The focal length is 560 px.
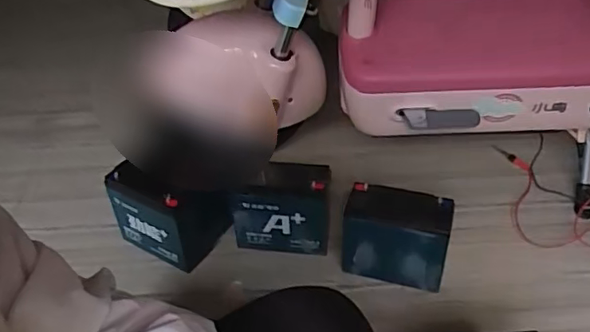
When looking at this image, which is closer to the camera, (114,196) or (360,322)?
(360,322)

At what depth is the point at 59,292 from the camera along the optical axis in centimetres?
31.6

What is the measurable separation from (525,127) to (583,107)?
108 mm

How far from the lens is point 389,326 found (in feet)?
3.217

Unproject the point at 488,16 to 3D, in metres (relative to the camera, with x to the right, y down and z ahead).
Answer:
(0.374, -0.289, 1.089)

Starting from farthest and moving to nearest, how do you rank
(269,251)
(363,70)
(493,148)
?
1. (493,148)
2. (269,251)
3. (363,70)

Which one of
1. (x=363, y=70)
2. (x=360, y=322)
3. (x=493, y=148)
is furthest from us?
(x=493, y=148)

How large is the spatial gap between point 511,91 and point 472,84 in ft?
0.236

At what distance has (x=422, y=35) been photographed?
108.7 cm

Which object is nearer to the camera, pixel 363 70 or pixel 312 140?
pixel 363 70

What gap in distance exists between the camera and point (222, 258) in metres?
1.162

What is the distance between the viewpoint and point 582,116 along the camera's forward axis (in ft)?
3.590

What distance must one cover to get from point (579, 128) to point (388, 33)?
0.426 m

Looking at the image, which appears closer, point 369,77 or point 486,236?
point 369,77

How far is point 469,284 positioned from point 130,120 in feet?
2.963

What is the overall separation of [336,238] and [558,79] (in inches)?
21.10

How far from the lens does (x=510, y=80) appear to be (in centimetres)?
102.5

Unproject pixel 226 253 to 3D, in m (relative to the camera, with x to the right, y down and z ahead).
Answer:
(-0.141, 0.179, 1.153)

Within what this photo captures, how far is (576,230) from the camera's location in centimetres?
112.6

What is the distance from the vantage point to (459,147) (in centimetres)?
132.5

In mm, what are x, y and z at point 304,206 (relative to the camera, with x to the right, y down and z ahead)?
(16, 72, 1013)

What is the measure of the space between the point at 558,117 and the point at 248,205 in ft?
2.044

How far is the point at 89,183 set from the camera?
4.322 ft
